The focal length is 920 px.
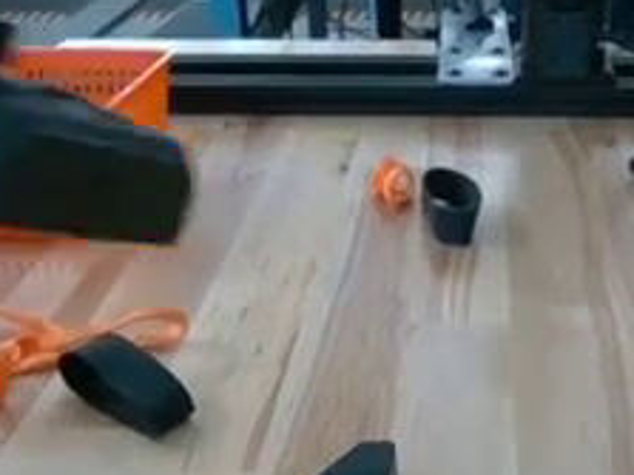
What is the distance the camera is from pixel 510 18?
0.663m

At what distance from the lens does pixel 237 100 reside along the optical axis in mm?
638

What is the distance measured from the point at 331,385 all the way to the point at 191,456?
6.0cm

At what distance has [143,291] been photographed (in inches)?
16.83

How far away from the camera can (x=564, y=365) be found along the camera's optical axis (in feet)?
1.144

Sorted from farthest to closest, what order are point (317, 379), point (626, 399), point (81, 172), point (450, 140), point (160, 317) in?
point (450, 140)
point (160, 317)
point (317, 379)
point (626, 399)
point (81, 172)

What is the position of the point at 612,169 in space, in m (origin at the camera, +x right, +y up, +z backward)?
(0.170, 0.040, -0.518)

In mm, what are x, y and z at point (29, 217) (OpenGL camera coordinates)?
(-46, 3, -160)

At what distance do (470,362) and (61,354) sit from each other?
6.03 inches

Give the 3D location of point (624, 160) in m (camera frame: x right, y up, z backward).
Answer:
(0.181, 0.046, -0.530)

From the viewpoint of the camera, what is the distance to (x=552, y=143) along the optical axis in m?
0.560

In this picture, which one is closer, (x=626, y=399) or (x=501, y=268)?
(x=626, y=399)

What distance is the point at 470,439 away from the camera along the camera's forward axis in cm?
31.2

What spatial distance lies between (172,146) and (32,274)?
28.8 cm

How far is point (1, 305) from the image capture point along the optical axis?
425 millimetres

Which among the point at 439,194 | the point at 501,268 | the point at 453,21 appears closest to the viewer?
the point at 501,268

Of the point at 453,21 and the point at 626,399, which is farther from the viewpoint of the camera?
the point at 453,21

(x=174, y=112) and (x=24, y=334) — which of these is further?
(x=174, y=112)

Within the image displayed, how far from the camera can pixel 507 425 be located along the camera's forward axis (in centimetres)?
31.9

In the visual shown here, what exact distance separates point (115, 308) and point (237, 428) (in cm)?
10.9

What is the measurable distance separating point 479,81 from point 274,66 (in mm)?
148

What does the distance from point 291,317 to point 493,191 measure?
0.160 metres

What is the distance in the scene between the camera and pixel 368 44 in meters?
0.715
